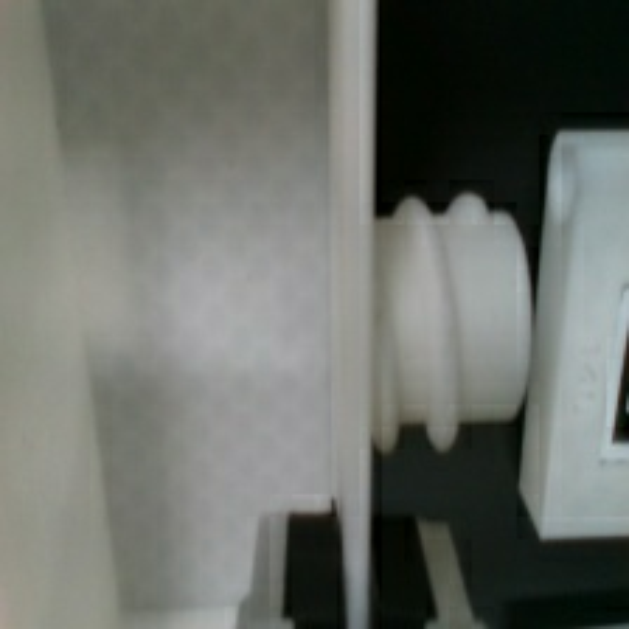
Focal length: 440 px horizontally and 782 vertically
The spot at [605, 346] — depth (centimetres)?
9.8
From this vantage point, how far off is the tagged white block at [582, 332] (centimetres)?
9.7
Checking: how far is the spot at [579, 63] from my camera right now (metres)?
0.097
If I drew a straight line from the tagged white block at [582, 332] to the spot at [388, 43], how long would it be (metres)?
0.055
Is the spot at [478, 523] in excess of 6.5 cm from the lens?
Yep.
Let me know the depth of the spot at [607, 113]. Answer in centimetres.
10.0
